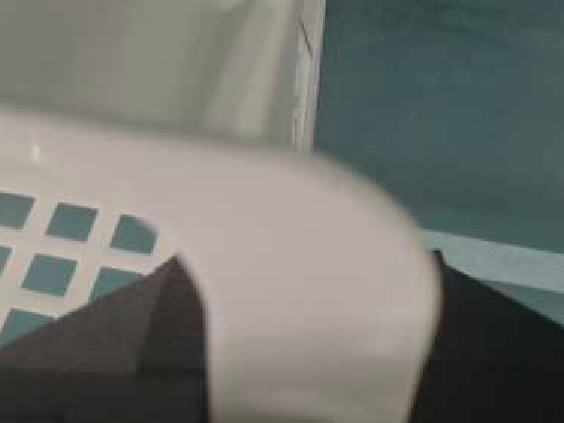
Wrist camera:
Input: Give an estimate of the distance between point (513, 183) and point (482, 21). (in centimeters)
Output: Straight line: 4.2 cm.
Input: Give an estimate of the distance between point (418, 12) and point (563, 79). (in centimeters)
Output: Straight line: 3.4 cm.
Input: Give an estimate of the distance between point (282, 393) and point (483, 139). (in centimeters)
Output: Straight line: 13.9 cm.
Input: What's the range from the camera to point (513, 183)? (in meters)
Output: It's 0.228 m away.
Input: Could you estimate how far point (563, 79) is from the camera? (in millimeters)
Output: It's roughly 210 mm from the lens.
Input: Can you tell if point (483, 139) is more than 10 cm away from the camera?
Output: yes
